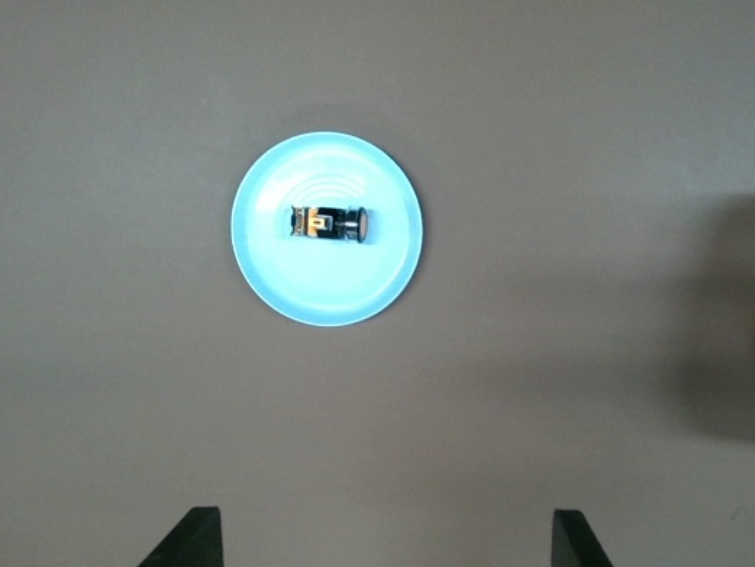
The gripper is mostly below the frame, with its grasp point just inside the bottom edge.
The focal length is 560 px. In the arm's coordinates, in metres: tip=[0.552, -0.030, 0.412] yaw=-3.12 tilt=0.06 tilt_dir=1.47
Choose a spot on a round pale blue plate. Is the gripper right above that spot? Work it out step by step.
Round pale blue plate: pixel (319, 282)
Going straight down, the gripper lands at: (414, 330)
Error right in the picture ≈ -0.095 m
Error up in the picture ≈ 0.052 m
Picture right, in the arm's axes = (cos(yaw), sin(yaw)) = (cos(-3.12), sin(-3.12)) = (-1.000, -0.022)
Picture up, in the arm's axes = (-sin(yaw), cos(yaw)) = (0.022, -1.000)
Move = error right × picture right + error up × picture up = -0.095 × (-1.000, -0.022) + 0.052 × (0.022, -1.000) = (0.096, -0.050) m
Goal = tip + move = (0.552, -0.030) + (0.096, -0.050) = (0.648, -0.080) m
Distance to move = √(0.096² + (-0.050)²) = 0.108 m
Lined up (within 0.02 m)? 0.108 ≥ 0.02, so no
